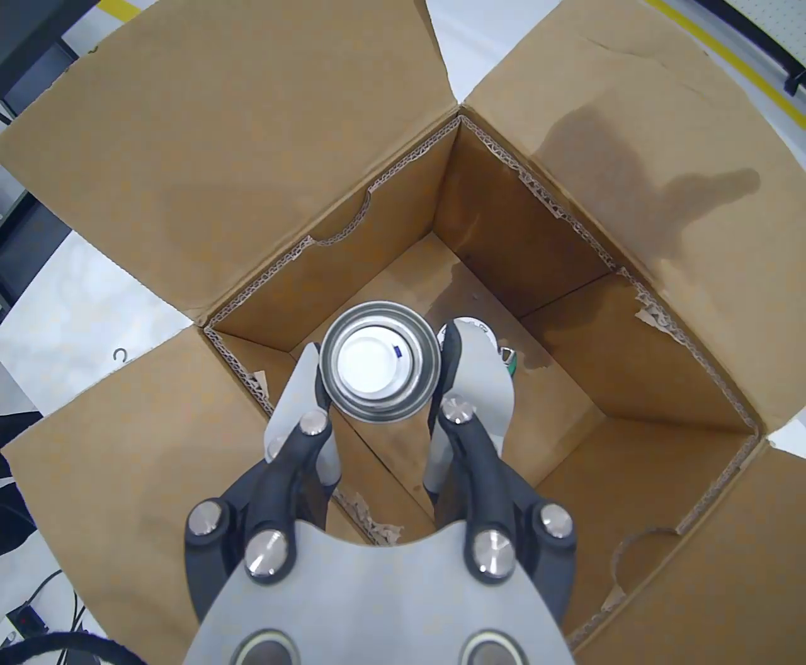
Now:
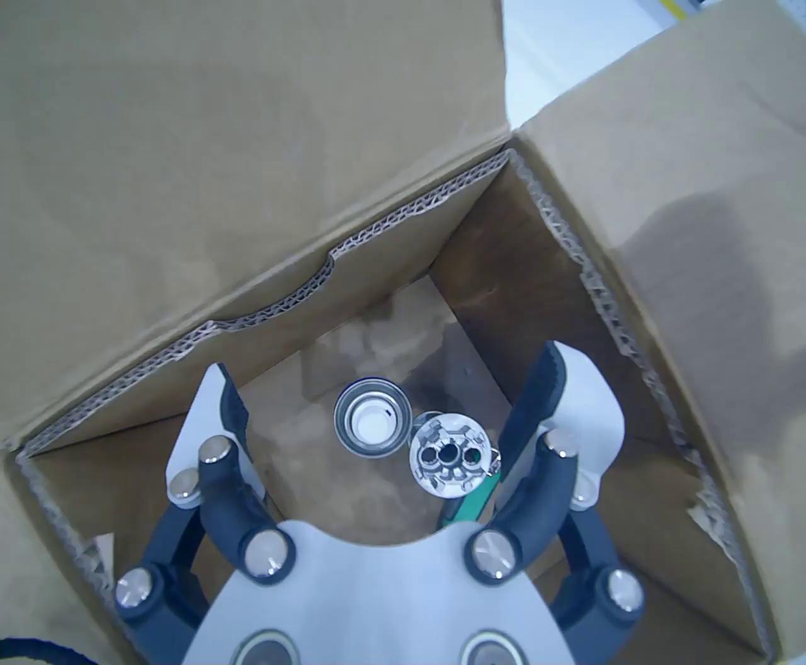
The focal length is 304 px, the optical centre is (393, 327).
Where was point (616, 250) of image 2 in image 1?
[534, 154]
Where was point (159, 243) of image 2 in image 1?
[286, 185]
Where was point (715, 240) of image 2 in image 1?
[590, 133]
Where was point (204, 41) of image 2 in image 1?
[304, 82]
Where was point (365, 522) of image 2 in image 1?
[418, 424]
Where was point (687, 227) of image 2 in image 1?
[571, 130]
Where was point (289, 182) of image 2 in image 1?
[344, 147]
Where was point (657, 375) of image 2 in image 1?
[581, 223]
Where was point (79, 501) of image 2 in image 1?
[238, 362]
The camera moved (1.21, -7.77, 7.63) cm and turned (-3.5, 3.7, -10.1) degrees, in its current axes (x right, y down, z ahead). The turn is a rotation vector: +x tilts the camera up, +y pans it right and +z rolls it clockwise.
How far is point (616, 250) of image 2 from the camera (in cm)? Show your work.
Same point in image 1: (534, 154)
Lens distortion: too large to triangulate
Depth by eye ≈ 11.3 cm
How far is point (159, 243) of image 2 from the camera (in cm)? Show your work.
Same point in image 1: (286, 185)
Lens distortion: small
Corrected for the turn = (286, 185) rotated by (3.5, -3.7, 10.1) degrees = (290, 139)
Disparity in x = 290 - 159 = 131 px
Pixels from centre = 290 - 393 = -103 px
Depth = (focal length · move right - pixels from centre · move ahead) / disparity = (304 · 1.21 - (-103) · 7.63) / 131 = (367.84 - (-785.89)) / 131 = 1153.73 / 131 = 8.8 cm
